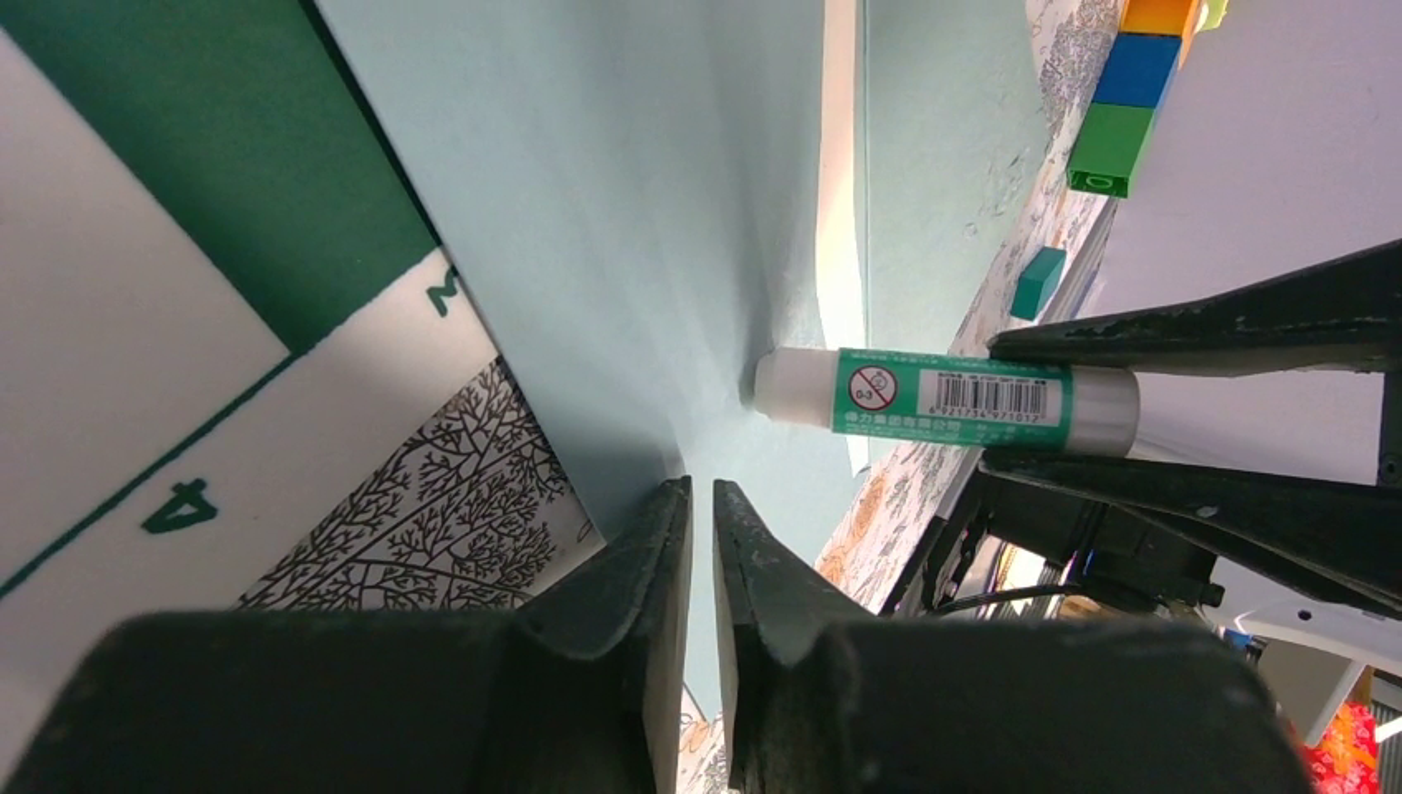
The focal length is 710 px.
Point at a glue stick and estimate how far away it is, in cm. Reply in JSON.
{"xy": [863, 392], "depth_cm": 15.1}
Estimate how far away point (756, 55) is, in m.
0.123
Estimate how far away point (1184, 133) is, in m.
0.566
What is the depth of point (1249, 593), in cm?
38.2
